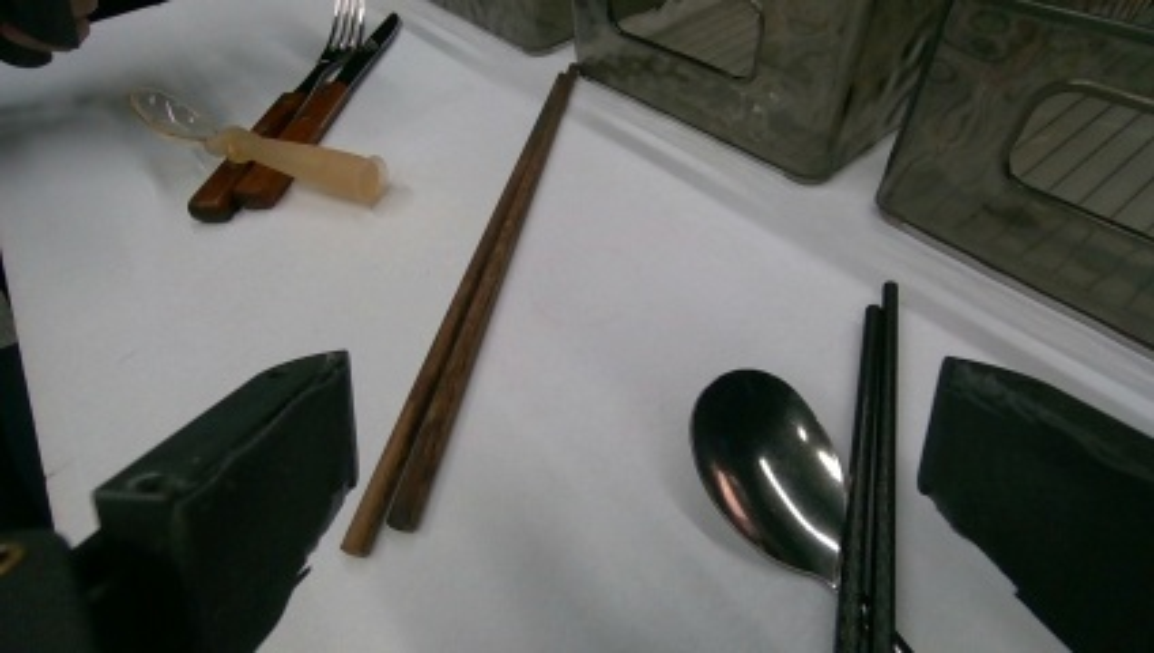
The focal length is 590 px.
The length of the metal spoon @ (766, 461) is what? Tell me briefly.
Lengthwise, the metal spoon @ (766, 461) comes in at around 5.1 centimetres.
Looking at this photo, what's the depth of the metal spoon @ (766, 461)? Tell me briefly.
Along the camera's viewing axis, the metal spoon @ (766, 461) is 14.3 centimetres out.
